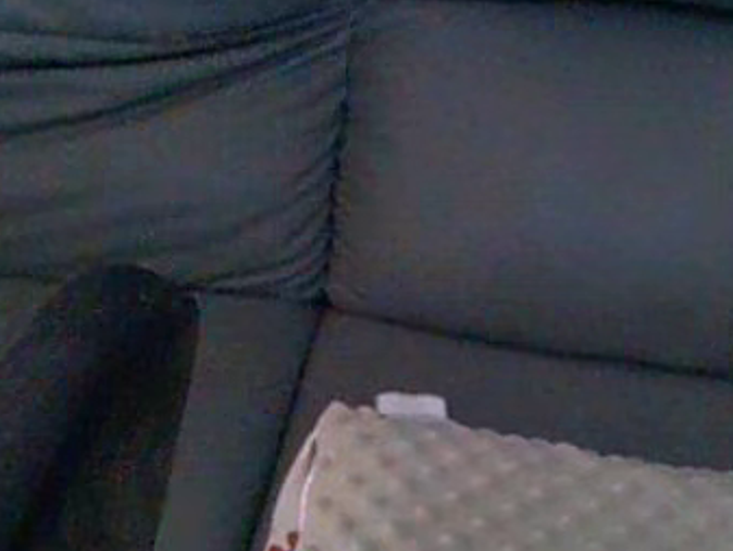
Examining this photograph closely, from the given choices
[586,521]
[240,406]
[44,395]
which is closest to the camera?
[44,395]

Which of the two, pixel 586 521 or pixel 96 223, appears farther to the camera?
pixel 96 223

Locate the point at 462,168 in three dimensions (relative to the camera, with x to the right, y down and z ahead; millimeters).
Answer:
(68, -74, 613)

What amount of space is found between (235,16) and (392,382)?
0.26 metres

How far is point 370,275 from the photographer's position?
2.107ft

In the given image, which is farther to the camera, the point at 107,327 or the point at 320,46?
the point at 320,46

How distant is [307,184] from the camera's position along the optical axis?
0.63m

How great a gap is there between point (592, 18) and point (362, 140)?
0.593 ft

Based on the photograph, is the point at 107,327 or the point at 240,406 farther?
the point at 240,406

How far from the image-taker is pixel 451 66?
2.009 ft

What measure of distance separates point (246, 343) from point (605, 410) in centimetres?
24.5

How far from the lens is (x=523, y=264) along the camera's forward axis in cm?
61.1

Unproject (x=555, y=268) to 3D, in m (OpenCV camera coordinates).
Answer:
(0.132, -0.005, 0.607)

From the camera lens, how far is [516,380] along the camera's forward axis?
59.9cm

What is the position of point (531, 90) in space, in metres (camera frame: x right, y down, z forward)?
(0.114, -0.127, 0.601)

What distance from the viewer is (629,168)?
0.59m

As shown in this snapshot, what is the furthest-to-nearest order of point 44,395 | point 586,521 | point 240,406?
point 240,406, point 586,521, point 44,395

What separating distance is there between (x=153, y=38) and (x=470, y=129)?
22.0cm

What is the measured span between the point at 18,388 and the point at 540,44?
572 millimetres

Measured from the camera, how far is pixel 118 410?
77 mm

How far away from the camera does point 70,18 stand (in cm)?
57.3

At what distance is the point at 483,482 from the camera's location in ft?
1.38

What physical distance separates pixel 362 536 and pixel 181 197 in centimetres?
30.9
